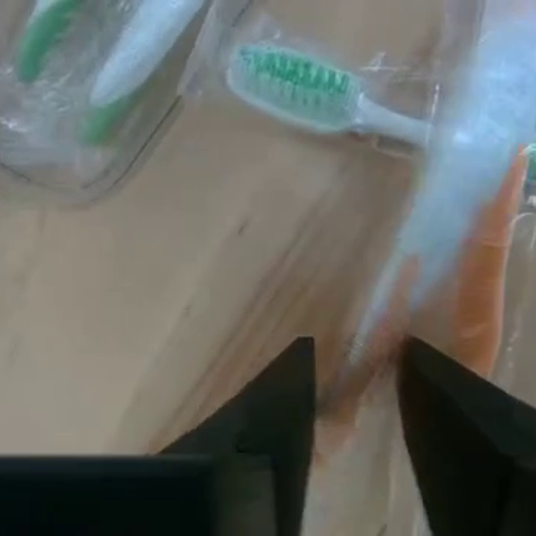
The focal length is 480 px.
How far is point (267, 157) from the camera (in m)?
0.120
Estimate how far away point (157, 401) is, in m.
0.128
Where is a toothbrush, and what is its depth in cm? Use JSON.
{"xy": [310, 94], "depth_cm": 11.4}
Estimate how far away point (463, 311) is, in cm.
10.6
